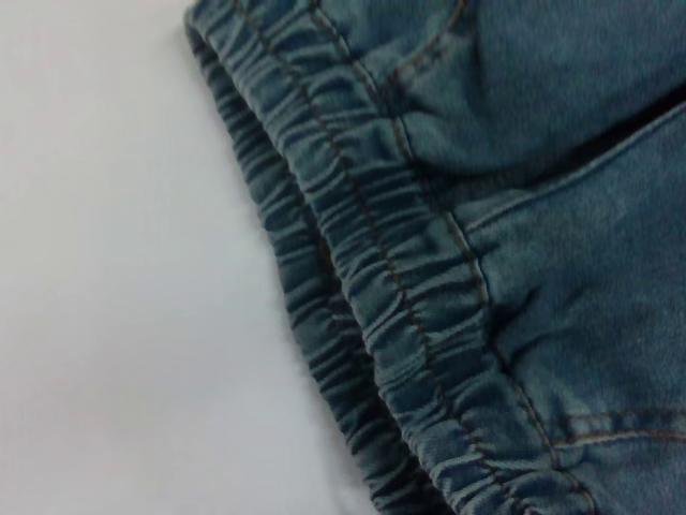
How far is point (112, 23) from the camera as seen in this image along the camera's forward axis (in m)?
0.24

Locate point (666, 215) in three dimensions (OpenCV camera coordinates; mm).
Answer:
(103, -14, 207)

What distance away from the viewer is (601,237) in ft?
0.67

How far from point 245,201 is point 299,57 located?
0.05 m

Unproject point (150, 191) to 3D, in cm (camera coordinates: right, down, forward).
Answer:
(-6.6, -2.5, 23.2)

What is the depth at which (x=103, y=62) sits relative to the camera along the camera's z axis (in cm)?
24.2

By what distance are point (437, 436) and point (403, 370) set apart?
2.2cm

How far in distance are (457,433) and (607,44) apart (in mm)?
135

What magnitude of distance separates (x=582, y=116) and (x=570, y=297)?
0.192ft

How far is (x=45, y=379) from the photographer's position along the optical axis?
227mm

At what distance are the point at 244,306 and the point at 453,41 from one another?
0.374 ft

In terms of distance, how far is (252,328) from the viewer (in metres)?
0.22

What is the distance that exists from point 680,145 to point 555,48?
5.0 cm

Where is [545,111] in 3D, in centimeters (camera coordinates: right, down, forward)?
(6.8, -4.9, 21.3)

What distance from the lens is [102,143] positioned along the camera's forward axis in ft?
0.78

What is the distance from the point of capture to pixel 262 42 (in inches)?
8.89

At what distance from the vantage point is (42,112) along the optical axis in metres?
0.24

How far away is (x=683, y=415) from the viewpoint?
0.20 meters
